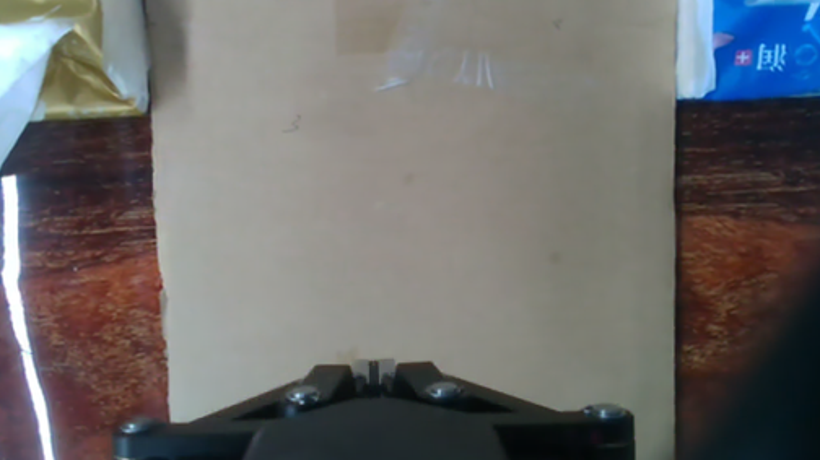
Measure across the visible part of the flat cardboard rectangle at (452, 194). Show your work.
Real size ≈ 28.9 cm
Edge pixels: (153, 194), (672, 194)
Size in pixels = 672 - 153 = 519 px
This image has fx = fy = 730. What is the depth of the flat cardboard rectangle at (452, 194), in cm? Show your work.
Depth = focal length · real size / size in pixels = 730 · 28.9 / 519 = 40.6 cm
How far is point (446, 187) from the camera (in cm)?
40.5
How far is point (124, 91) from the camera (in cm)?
38.5
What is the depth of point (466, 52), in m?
0.399
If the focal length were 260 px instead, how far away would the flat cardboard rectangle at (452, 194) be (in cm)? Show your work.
Depth = focal length · real size / size in pixels = 260 · 28.9 / 519 = 14.5 cm
